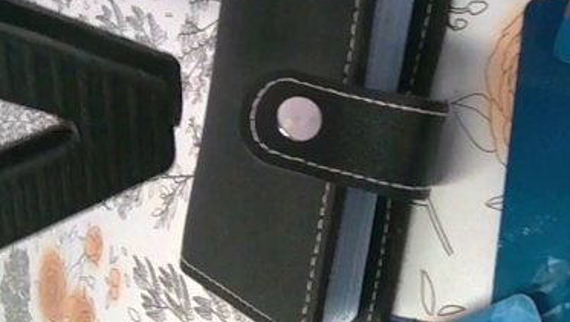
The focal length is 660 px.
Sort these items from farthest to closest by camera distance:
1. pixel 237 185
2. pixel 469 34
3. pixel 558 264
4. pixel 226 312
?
pixel 226 312
pixel 237 185
pixel 469 34
pixel 558 264

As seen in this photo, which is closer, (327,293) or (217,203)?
(327,293)

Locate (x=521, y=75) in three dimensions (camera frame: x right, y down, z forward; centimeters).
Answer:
(5.0, -1.8, 13.6)

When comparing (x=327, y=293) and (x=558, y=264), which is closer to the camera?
(x=558, y=264)

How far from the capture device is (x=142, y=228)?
0.269m

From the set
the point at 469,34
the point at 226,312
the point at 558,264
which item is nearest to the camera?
the point at 558,264

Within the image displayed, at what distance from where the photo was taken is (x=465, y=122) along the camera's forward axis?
14.8cm

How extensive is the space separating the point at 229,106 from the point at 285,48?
0.029m

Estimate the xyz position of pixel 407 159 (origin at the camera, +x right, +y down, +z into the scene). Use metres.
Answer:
(0.026, 0.000, 0.140)

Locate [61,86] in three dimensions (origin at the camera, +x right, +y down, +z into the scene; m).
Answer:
(-0.034, -0.011, 0.101)

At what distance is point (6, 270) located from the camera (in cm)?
40.5

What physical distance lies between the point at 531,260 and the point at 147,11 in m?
0.196

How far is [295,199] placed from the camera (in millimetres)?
159

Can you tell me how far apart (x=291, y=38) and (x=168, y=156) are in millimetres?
65

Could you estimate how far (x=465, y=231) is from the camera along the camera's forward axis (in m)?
0.148

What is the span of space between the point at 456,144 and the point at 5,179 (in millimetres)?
96

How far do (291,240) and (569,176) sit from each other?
0.066 meters

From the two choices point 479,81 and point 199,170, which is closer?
point 479,81

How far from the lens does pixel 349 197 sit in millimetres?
151

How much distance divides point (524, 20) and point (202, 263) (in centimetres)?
11.0

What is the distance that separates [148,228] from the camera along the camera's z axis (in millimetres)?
266

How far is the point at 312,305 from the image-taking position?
6.01 inches

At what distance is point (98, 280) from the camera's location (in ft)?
0.993
